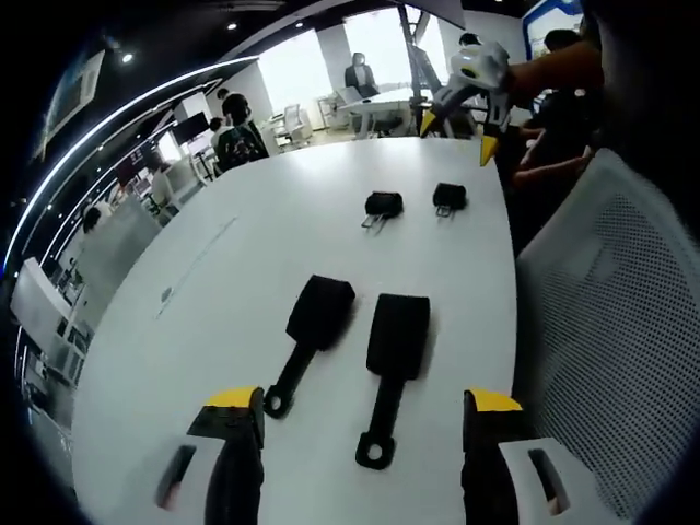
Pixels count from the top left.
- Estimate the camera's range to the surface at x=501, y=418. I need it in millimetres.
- 67 mm.
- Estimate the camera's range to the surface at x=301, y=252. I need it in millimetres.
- 338 mm.
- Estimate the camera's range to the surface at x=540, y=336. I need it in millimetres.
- 178 mm.
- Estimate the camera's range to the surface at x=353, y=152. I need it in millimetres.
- 583 mm.
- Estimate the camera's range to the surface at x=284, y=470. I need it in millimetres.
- 152 mm.
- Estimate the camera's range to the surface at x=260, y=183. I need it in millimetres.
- 584 mm.
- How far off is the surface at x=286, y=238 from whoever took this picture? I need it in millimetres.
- 369 mm.
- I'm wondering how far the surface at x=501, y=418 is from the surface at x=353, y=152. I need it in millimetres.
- 662 mm.
